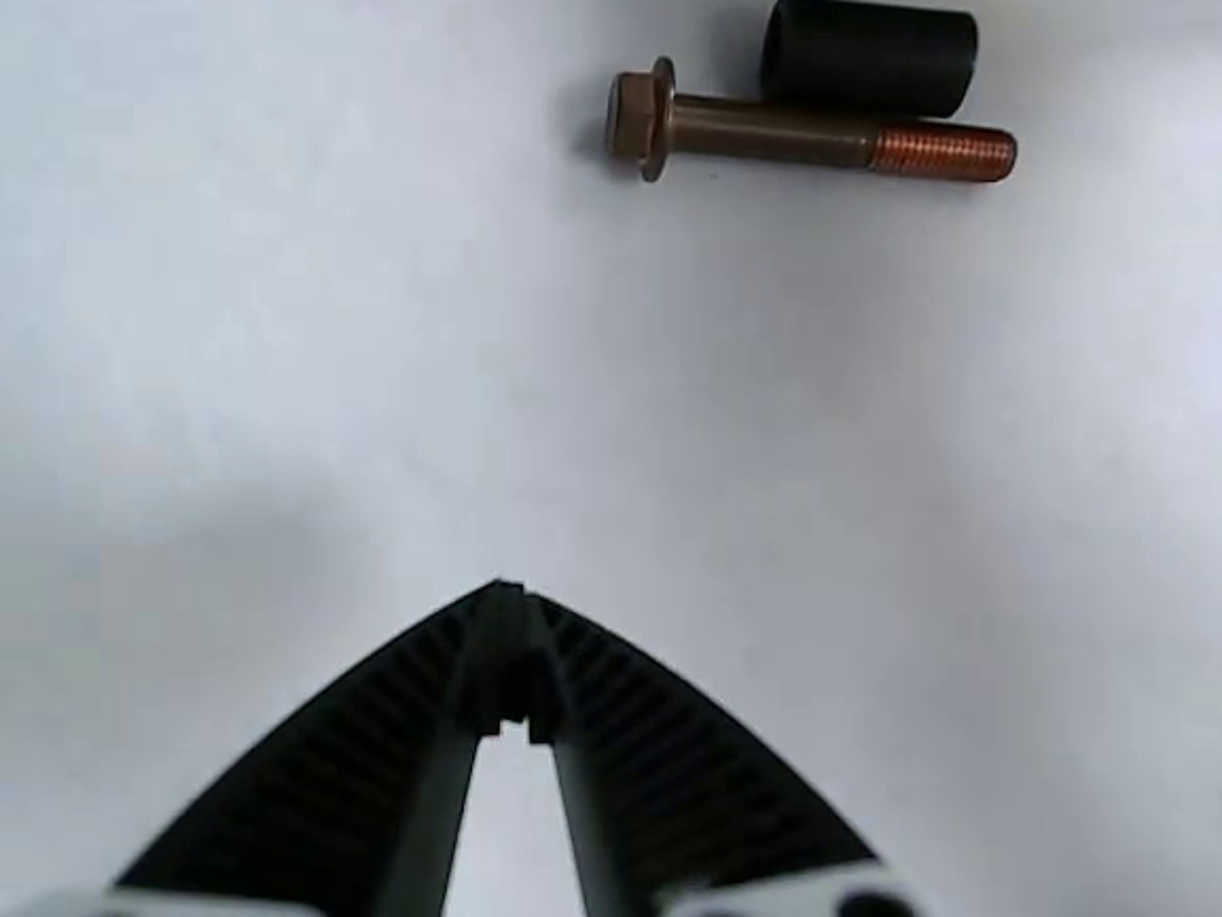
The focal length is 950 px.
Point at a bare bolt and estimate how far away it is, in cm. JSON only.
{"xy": [810, 136], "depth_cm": 16.7}
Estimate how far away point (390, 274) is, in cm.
17.1
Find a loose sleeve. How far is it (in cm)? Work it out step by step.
Pixel: (869, 54)
Endpoints: (764, 47), (972, 68)
Size in pixels = √((972 − 764)² + (68 − 47)²) = 209 px
True size ≈ 3.6 cm
Distance = focal length × true size / size in pixels = 950 × 3.6 / 209 = 16.4 cm
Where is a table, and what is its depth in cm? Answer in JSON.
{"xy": [151, 289], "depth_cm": 16.8}
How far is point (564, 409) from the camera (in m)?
0.17
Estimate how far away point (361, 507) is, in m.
0.17
